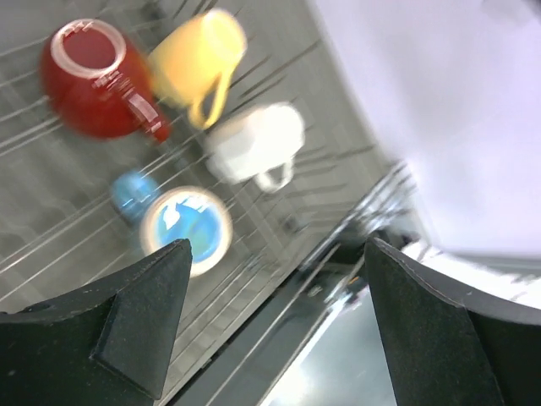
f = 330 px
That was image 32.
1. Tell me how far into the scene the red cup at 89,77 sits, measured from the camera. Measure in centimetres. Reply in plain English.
Depth: 29.4 cm.
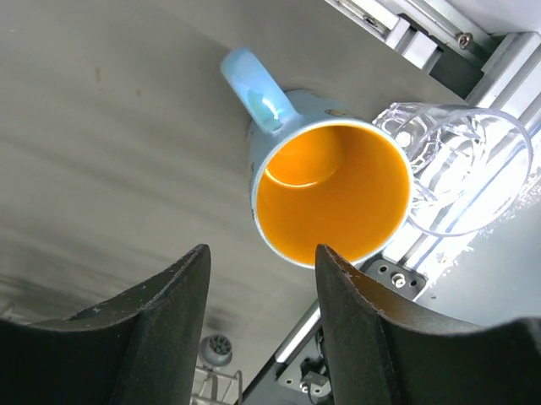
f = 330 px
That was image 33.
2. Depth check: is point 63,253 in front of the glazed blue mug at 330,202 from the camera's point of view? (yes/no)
No.
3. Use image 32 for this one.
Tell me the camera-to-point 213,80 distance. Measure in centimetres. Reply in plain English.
Roughly 37.9 cm from the viewpoint.
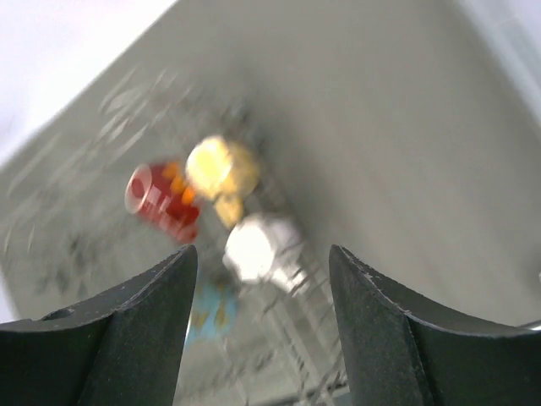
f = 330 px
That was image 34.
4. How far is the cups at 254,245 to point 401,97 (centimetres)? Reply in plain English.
I get 29.3 cm.
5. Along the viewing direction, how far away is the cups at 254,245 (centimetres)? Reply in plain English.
Depth: 37.7 cm.
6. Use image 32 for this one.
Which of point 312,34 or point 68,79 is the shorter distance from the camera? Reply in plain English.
Point 68,79, by the look of it.
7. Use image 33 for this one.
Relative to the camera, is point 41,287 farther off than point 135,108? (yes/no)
Yes.
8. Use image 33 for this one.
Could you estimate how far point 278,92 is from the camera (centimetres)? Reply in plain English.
About 15.6 cm from the camera.
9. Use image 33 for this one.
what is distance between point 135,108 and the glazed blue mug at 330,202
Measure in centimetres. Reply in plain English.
It's about 16.3 cm.
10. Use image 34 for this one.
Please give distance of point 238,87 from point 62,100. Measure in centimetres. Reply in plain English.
~42.9 cm
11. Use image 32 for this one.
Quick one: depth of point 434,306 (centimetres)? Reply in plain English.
About 8.2 cm.
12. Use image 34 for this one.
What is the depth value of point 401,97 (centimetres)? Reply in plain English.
That's 46.0 cm.
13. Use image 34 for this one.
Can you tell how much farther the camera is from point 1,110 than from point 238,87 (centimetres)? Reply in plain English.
It's 12.1 cm deeper.
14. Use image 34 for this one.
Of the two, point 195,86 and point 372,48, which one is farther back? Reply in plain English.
I think point 195,86.
